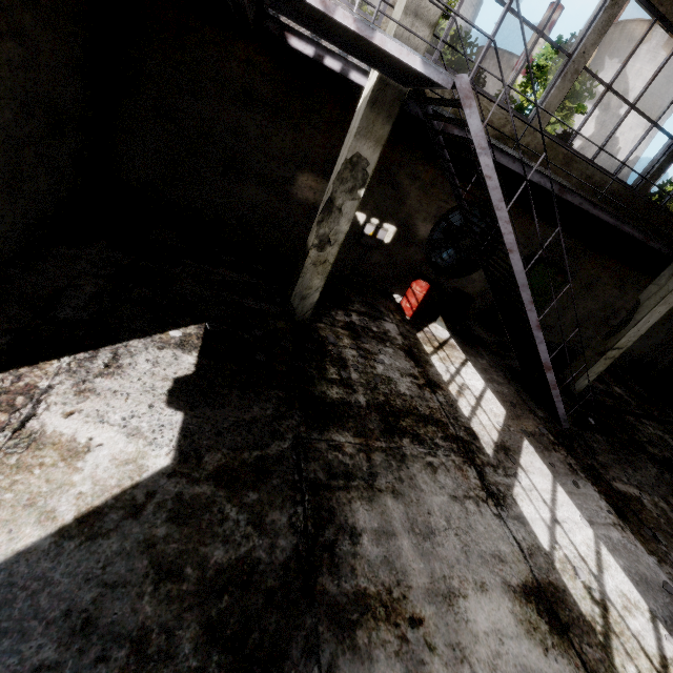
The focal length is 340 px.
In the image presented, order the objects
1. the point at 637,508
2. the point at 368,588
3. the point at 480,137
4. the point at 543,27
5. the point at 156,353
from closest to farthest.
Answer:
1. the point at 368,588
2. the point at 480,137
3. the point at 156,353
4. the point at 637,508
5. the point at 543,27

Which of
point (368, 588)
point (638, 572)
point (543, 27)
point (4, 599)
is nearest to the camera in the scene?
point (4, 599)

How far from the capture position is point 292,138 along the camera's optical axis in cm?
719

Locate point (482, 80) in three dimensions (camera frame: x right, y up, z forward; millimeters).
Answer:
(4910, 8632, 11344)

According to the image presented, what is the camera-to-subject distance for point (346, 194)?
523 cm

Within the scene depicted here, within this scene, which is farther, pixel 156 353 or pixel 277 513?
pixel 156 353

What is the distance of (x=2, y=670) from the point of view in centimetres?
200

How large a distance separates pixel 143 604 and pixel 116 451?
4.43 ft

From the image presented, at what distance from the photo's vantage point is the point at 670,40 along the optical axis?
6725 centimetres

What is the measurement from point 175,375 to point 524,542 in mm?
4976

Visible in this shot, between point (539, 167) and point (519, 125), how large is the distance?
2.76m

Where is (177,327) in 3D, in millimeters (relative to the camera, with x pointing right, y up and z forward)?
(-2356, 132, 4977)

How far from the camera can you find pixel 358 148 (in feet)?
15.8

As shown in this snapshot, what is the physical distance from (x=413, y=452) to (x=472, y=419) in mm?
1937

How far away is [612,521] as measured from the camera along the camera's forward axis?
17.9 feet

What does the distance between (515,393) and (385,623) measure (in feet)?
20.3

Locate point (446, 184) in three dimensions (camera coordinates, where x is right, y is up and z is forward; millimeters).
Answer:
(2712, 3750, 8305)

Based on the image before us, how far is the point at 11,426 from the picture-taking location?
305 centimetres

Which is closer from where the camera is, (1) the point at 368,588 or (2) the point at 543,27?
(1) the point at 368,588

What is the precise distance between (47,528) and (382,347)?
557 centimetres

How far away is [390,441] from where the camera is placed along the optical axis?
487cm

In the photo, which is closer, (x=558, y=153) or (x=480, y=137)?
(x=480, y=137)

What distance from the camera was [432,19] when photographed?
410 centimetres
